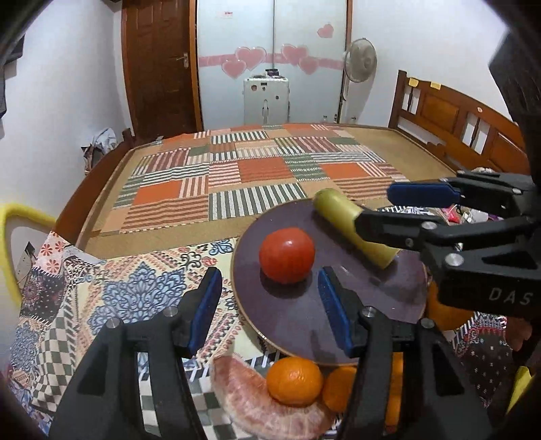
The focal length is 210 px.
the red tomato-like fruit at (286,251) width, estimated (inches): 2
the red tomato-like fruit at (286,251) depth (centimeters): 16
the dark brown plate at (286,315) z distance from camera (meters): 0.16
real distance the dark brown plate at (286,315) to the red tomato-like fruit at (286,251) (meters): 0.05
